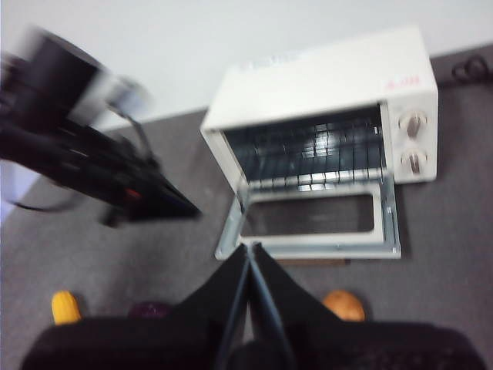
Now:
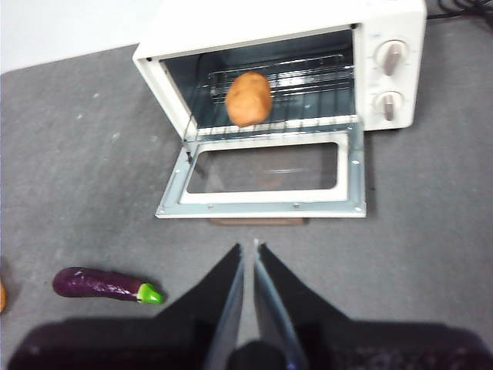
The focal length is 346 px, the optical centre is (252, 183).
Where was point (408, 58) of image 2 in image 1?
[427, 125]
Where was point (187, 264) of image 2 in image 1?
hidden
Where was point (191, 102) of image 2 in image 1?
[242, 161]
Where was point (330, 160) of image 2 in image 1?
[365, 209]
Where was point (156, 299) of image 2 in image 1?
hidden
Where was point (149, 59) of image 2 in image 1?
[213, 131]
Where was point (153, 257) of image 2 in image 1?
hidden
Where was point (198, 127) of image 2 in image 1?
[248, 181]
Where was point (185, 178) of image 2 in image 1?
[238, 224]
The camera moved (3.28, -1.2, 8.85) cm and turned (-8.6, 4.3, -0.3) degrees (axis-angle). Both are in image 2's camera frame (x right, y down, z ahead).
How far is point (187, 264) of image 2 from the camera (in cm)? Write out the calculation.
In image 1: hidden, so can't triangulate
Depth ≈ 48.9 cm
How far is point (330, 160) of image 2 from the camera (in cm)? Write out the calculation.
In image 1: (365, 209)
Lens distortion: small
With the camera's turn undone = (365, 209) rotated by (8.6, -4.3, 0.3) degrees = (337, 157)
Shift in x = 337 − 330 = 7 px, too small to triangulate
Depth ≈ 53.2 cm
